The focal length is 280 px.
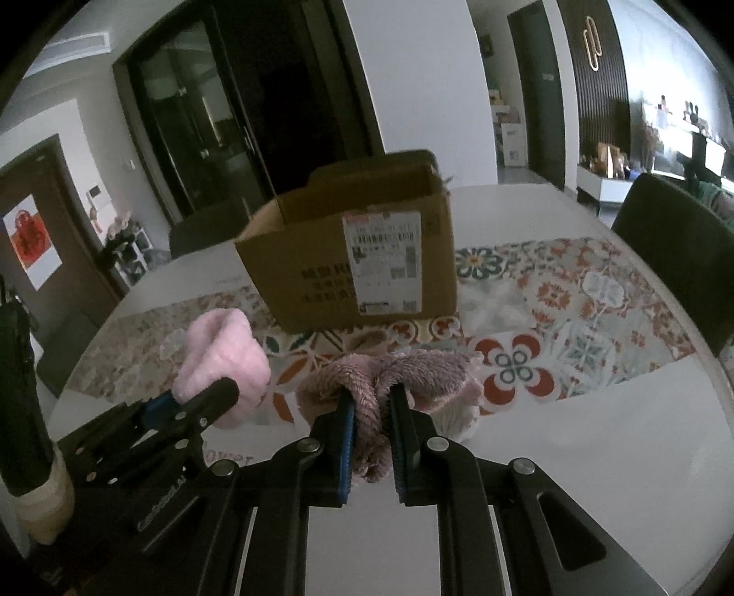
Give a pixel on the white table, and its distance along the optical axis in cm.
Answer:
(551, 459), 18.4 cm

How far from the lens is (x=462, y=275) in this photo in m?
0.390

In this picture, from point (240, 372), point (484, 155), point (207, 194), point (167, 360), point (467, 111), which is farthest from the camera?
point (207, 194)

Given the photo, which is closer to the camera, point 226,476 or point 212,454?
point 226,476

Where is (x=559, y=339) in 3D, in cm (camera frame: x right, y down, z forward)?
(21.3, 2.7, 26.9)

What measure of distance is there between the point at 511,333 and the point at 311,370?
0.238 metres

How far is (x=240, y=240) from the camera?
0.916ft

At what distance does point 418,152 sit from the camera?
64.3cm

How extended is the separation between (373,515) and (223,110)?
1.949 metres

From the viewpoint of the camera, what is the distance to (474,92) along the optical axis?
3.350 ft

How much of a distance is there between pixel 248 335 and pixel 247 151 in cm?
170.6

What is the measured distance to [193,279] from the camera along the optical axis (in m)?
0.642

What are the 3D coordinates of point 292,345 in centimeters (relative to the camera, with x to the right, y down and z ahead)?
(-10.5, 4.0, 36.5)

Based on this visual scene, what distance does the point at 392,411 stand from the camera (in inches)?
3.77

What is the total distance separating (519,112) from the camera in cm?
241.9

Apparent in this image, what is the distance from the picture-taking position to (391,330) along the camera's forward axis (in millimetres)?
343

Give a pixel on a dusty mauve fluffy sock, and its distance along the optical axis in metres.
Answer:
(404,372), 0.116 metres

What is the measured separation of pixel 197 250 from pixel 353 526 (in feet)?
3.135

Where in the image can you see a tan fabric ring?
(344, 373)

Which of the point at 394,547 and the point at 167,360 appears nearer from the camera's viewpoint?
the point at 394,547
